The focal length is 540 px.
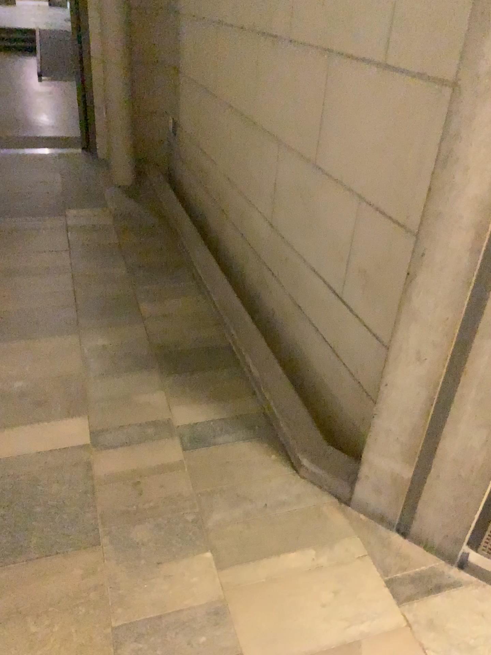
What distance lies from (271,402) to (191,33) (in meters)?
2.88

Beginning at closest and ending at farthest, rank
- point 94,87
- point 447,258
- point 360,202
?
1. point 447,258
2. point 360,202
3. point 94,87

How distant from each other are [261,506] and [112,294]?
153 centimetres

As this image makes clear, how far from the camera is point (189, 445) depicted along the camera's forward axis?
1949 mm

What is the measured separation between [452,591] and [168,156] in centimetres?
399

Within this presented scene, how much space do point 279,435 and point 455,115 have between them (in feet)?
4.06

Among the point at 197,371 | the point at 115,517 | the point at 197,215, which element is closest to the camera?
the point at 115,517

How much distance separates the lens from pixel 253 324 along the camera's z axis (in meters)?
2.90

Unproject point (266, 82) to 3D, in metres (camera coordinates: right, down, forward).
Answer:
(0.10, -1.11, 2.53)

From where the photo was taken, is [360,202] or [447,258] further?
[360,202]

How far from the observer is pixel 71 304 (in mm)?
2742

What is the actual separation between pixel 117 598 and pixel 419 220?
126 centimetres

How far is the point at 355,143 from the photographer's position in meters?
1.82

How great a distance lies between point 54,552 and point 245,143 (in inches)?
85.3

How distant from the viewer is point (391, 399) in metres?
1.50

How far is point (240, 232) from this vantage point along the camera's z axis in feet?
10.2

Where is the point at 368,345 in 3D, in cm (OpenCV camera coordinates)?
(43, 9, 188)

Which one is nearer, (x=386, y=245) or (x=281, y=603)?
(x=281, y=603)

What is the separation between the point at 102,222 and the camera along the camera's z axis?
373 centimetres

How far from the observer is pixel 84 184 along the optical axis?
4.40 m

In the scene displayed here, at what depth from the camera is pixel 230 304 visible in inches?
108

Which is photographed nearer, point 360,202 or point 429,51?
point 429,51

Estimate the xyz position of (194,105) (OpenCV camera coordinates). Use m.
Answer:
(-0.35, -1.52, 3.83)
